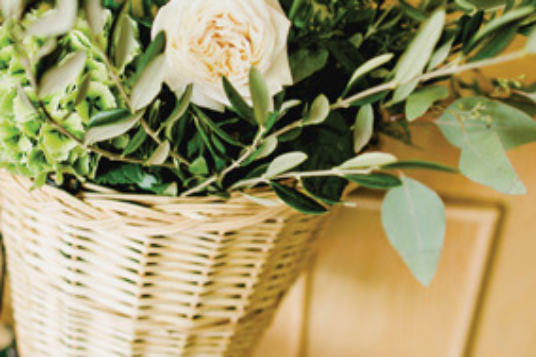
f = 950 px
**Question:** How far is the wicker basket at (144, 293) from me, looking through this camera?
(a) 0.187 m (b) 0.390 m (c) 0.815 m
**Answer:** (c) 0.815 m

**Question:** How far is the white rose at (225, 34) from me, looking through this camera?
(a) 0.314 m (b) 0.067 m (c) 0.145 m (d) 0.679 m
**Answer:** (d) 0.679 m

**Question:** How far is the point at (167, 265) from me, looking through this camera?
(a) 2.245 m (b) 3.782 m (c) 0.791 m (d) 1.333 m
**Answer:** (c) 0.791 m

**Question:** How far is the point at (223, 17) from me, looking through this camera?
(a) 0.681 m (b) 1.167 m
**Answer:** (a) 0.681 m

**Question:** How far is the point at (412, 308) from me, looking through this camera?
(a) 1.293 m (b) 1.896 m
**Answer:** (a) 1.293 m

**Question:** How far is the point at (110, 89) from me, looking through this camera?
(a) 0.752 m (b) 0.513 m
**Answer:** (a) 0.752 m

